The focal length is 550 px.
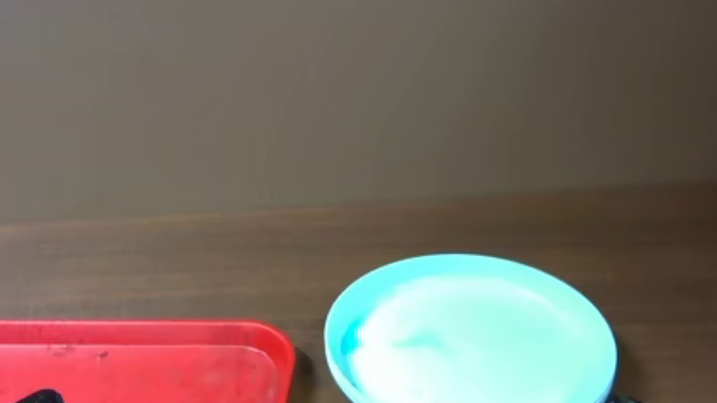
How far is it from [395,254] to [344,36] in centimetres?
22.2

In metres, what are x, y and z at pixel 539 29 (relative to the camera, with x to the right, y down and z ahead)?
(0.178, -0.169, 0.553)

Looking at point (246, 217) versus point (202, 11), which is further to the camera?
point (246, 217)

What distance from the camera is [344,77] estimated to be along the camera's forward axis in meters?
0.569

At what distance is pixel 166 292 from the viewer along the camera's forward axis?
0.481 metres

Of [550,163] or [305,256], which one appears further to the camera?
[550,163]

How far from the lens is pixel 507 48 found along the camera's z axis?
1.840 ft

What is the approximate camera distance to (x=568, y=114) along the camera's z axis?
59.3 centimetres

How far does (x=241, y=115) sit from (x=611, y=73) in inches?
15.12

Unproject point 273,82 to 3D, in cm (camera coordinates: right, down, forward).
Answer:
(-8.8, -12.3, 56.9)

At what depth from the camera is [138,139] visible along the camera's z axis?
0.592 m

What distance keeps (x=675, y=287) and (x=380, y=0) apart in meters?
0.364

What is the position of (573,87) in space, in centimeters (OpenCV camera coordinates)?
(22.1, -11.8, 58.0)

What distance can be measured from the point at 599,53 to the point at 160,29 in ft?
1.444

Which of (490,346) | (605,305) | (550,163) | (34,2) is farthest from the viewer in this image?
(550,163)

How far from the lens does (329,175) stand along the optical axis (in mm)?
617

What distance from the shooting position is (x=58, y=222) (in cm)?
62.5

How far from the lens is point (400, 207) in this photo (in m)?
0.620

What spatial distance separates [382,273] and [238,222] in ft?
0.749

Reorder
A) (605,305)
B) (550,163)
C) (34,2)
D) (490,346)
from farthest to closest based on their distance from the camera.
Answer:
(550,163)
(34,2)
(605,305)
(490,346)

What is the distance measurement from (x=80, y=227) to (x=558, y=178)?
0.544 meters

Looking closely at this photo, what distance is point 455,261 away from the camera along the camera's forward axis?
0.456m

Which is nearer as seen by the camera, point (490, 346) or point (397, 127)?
point (490, 346)
